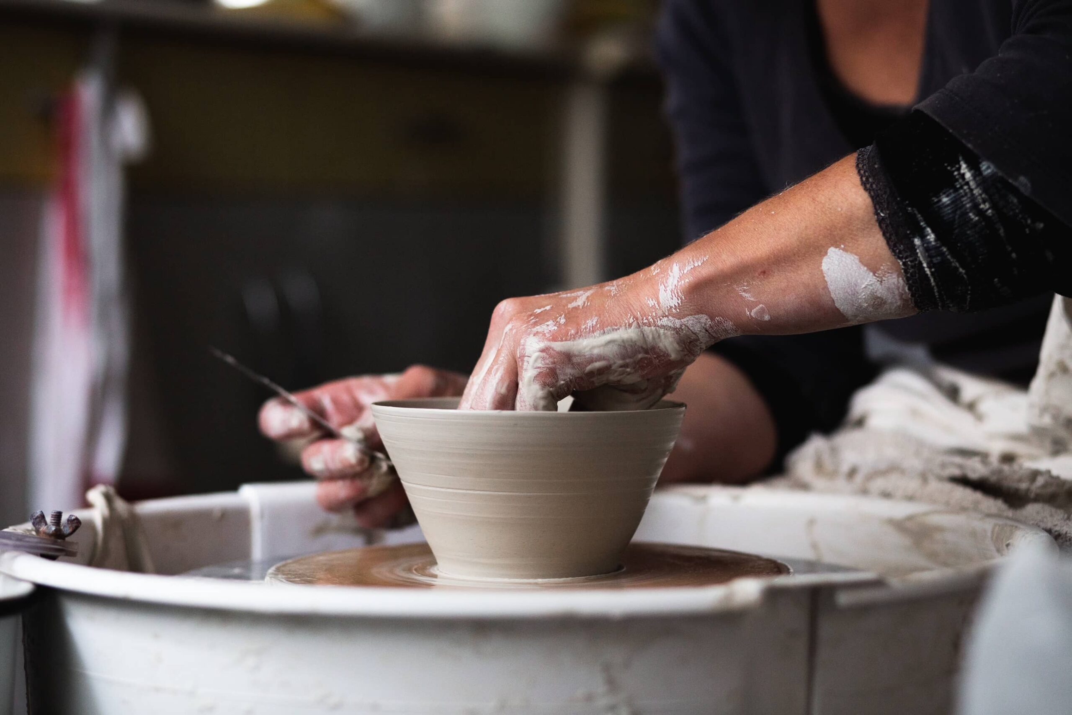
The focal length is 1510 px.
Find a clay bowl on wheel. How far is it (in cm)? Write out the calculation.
Pixel: (526, 483)
Edge pixels: (402, 479), (653, 488)
Size in pixels = √((653 - 402)² + (488 - 479)²) = 251 px
Real size ≈ 13.3 cm
Depth = focal length × real size / size in pixels = 1510 × 13.3 / 251 = 80.0 cm
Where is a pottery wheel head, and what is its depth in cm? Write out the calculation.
Pixel: (428, 574)
Edge pixels: (269, 574), (788, 569)
Size in pixels = √((788 - 269)² + (574 - 569)²) = 519 px
Real size ≈ 28.9 cm
Depth = focal length × real size / size in pixels = 1510 × 28.9 / 519 = 84.1 cm
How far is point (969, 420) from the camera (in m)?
1.079
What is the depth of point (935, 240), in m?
0.716
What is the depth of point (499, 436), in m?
0.778
